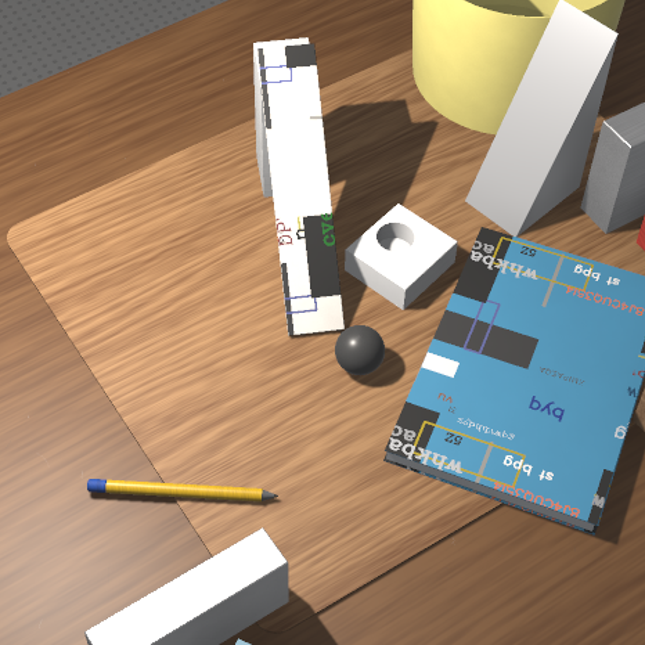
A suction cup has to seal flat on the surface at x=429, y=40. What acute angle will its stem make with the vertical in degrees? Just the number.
87

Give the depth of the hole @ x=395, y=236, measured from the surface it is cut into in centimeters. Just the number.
2

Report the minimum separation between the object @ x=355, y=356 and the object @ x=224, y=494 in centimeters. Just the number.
12

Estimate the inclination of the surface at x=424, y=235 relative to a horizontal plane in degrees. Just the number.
0

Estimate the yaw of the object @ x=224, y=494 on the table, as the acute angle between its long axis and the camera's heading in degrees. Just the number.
89

